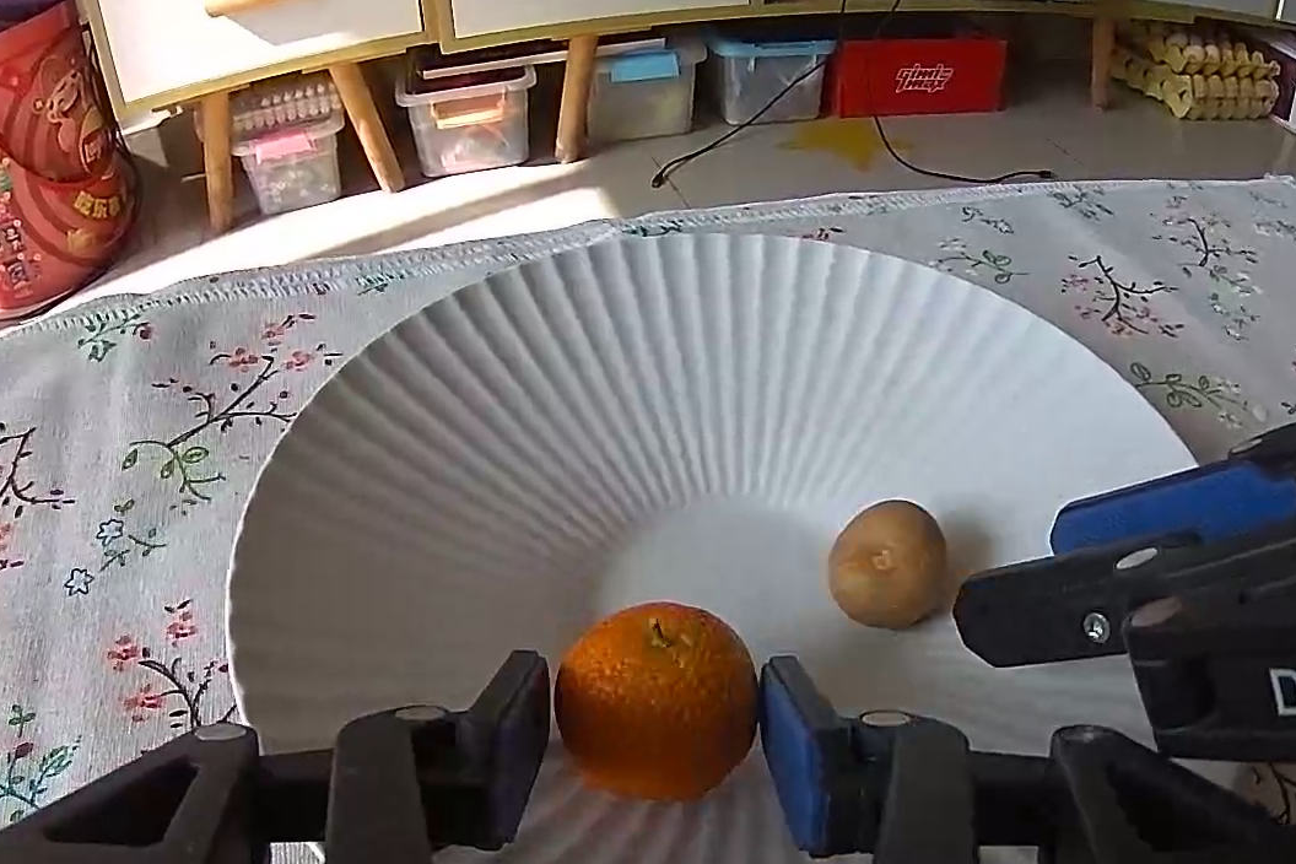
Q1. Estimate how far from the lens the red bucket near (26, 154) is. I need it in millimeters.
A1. 841 mm

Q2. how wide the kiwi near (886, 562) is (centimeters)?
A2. 2.7 cm

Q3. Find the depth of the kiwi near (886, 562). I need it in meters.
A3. 0.188 m

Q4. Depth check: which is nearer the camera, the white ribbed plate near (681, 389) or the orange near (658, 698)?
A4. the orange

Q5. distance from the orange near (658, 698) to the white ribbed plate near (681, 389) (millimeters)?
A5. 117 mm

